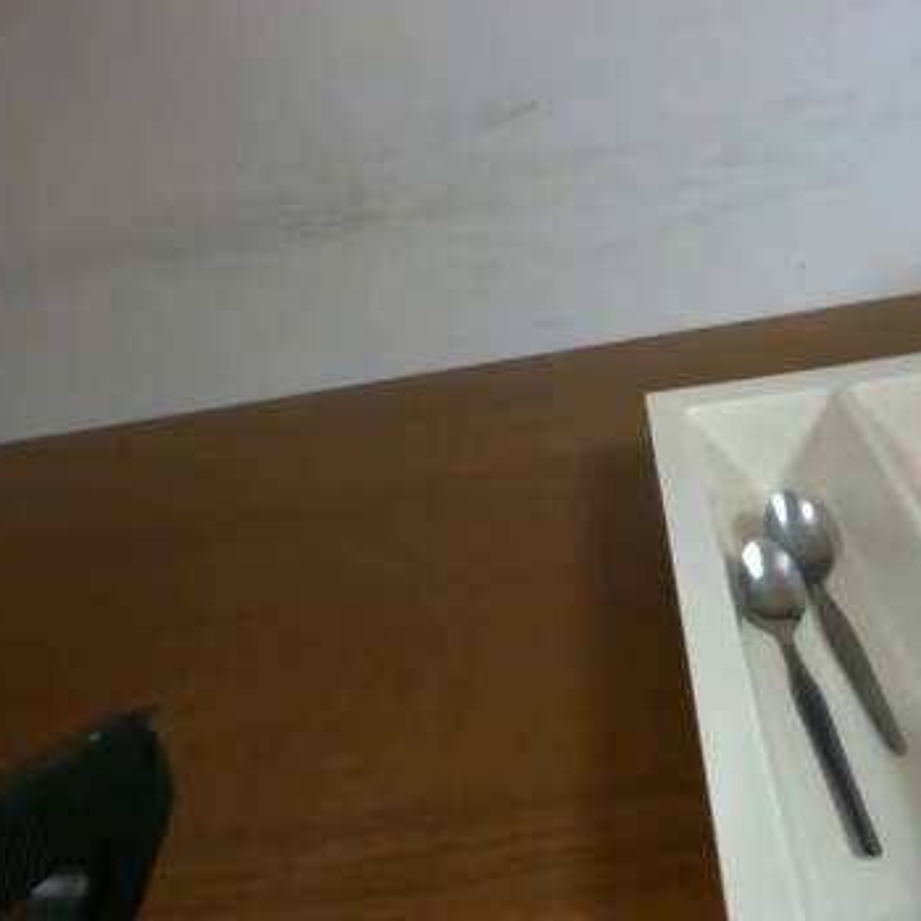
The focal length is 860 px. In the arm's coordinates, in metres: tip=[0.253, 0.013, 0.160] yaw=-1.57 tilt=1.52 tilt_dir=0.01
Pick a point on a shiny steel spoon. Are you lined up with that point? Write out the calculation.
Shiny steel spoon: pixel (774, 590)
Going straight down, the gripper lands: below the picture
Offset right in the picture ≈ 0.056 m
Offset up in the picture ≈ 0.205 m
Picture right, in the arm's axes = (cos(yaw), sin(yaw)) = (cos(-1.57), sin(-1.57)) = (0.001, -1.000)
Picture up, in the arm's axes = (-sin(yaw), cos(yaw)) = (1.000, 0.001)
Move = offset right * picture right + offset up * picture up = 0.056 * (0.001, -1.000) + 0.205 * (1.000, 0.001) = (0.205, -0.056) m
Target = tip + move = (0.253, 0.013) + (0.205, -0.056) = (0.458, -0.043) m
Length of the move = sqrt(0.205^2 + (-0.056)^2) = 0.213 m
Lined up (within 0.02 m)? 0.213 >= 0.02, so no
